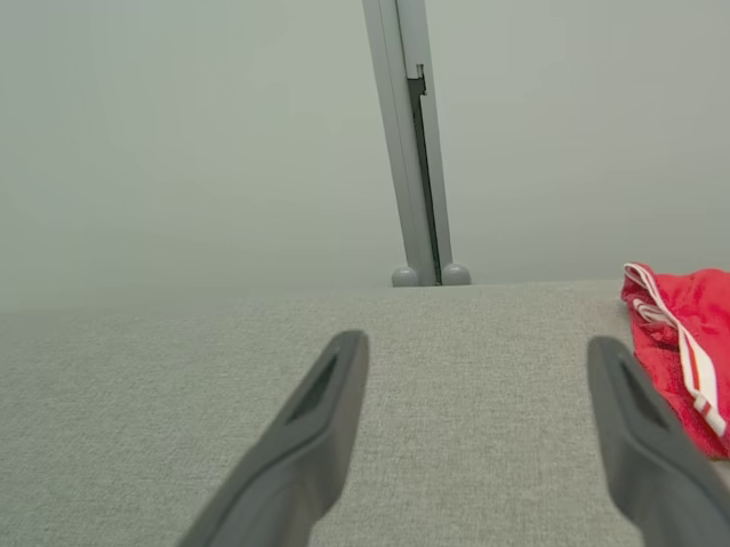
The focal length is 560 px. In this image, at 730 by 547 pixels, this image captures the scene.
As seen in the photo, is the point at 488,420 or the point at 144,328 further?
the point at 144,328

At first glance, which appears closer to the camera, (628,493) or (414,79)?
(628,493)

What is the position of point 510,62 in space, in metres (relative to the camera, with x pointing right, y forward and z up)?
(0.162, 0.631, 0.238)

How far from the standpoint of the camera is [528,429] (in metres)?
0.29

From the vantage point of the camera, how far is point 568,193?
676mm

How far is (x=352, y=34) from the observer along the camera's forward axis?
26.17 inches

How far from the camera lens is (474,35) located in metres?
0.63

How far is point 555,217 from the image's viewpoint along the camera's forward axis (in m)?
0.69

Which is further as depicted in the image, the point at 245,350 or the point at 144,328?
the point at 144,328

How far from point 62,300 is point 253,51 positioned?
1.705 ft

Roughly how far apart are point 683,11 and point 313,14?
400 mm

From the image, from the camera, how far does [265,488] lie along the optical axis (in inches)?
2.95

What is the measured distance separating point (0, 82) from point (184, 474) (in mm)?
704

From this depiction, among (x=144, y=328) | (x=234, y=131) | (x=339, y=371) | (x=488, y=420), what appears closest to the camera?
(x=339, y=371)

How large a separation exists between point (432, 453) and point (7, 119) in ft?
2.60

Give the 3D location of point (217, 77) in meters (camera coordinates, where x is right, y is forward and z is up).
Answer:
(-0.168, 0.732, 0.231)

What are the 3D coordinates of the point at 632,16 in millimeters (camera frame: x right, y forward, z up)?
(281, 572, 276)

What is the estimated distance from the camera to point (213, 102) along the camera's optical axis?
746 mm

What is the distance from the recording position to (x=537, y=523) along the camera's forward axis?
0.775 feet

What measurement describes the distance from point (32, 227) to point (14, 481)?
26.11 inches

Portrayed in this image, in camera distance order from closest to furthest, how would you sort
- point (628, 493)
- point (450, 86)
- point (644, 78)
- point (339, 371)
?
point (628, 493) < point (339, 371) < point (644, 78) < point (450, 86)

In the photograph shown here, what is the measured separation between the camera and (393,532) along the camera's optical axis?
0.819 ft

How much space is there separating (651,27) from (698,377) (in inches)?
18.21
